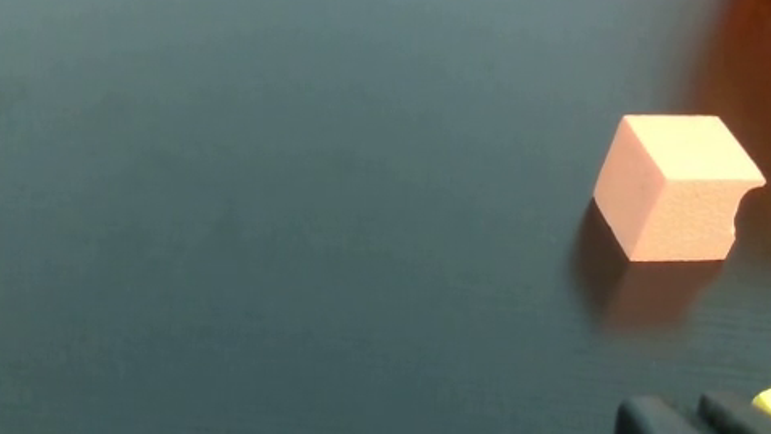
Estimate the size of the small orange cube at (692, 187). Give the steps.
True span: about 5.6 cm
Edges: (595, 187), (755, 187)
Apparent span = 755 - 595 = 160 px
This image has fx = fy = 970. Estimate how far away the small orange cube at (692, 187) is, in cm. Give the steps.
Depth = focal length * true span / apparent span = 970 * 5.6 / 160 = 34.0 cm
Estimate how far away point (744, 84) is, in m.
0.454
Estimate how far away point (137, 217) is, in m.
0.336
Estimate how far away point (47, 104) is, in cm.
38.1
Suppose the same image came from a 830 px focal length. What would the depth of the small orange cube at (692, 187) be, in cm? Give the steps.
Depth = focal length * true span / apparent span = 830 * 5.6 / 160 = 29.1 cm
